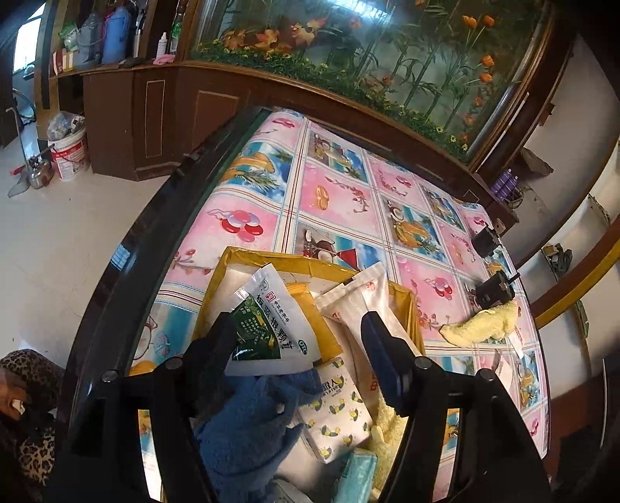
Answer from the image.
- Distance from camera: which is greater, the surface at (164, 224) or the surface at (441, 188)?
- Checking the surface at (164, 224) against the surface at (441, 188), the farther from the camera turns out to be the surface at (441, 188).
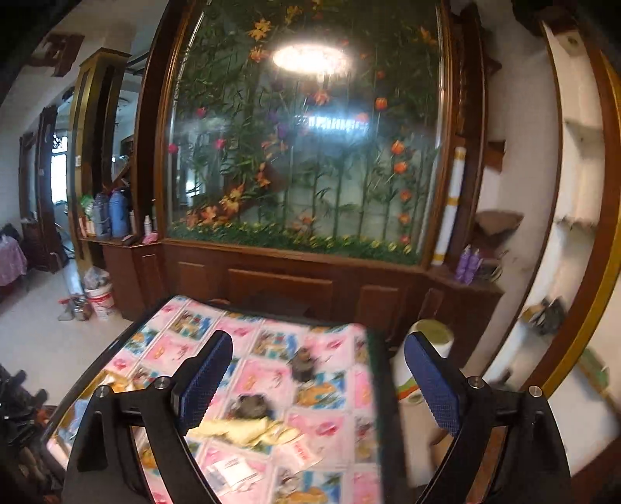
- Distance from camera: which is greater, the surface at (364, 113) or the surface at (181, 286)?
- Checking the surface at (364, 113) against the surface at (181, 286), the farther from the camera turns out to be the surface at (181, 286).
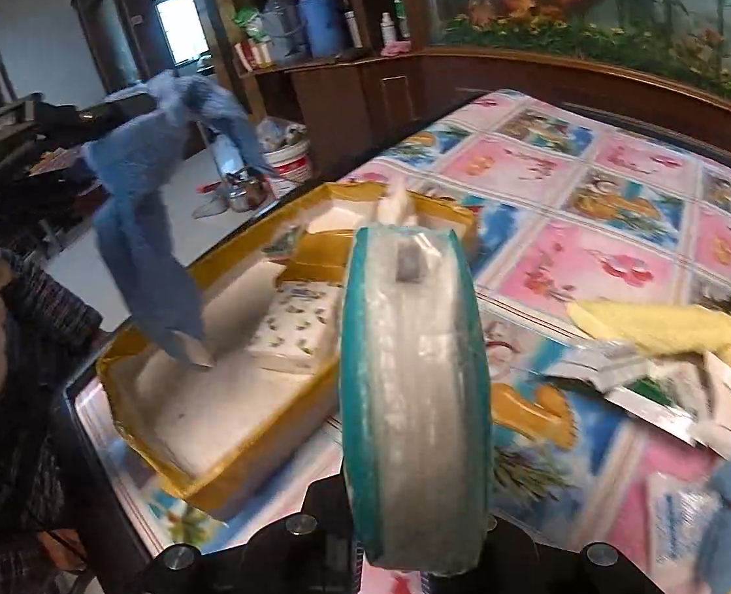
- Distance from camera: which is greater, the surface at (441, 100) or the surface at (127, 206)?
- Checking the surface at (441, 100) against the surface at (127, 206), the farther from the camera turns out to be the surface at (441, 100).
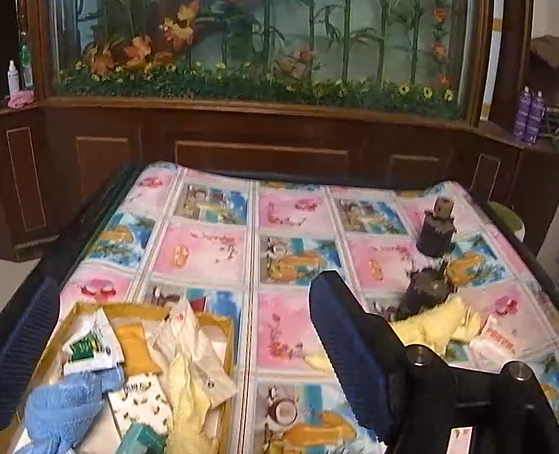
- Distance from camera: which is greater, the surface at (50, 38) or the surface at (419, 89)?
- Checking the surface at (50, 38) against the surface at (419, 89), the farther from the camera turns out to be the surface at (419, 89).
